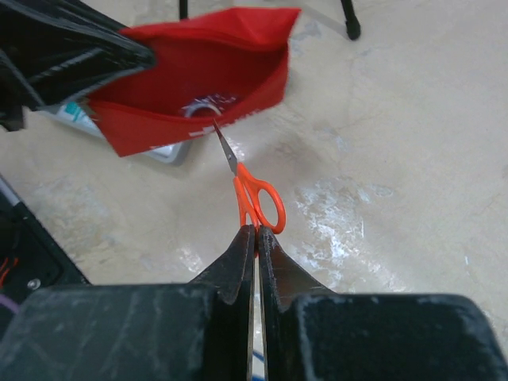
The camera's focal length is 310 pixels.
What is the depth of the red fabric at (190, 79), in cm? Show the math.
Actual size ≈ 15.1 cm
Edges: (90, 99), (287, 60)
Size in pixels = sqrt((287 - 90)^2 + (99 - 60)^2) = 201 px
Depth = focal length * actual size / size in pixels = 310 * 15.1 / 201 = 23.3 cm
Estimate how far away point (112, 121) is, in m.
0.252
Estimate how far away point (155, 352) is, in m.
0.030
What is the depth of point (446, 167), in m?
0.365
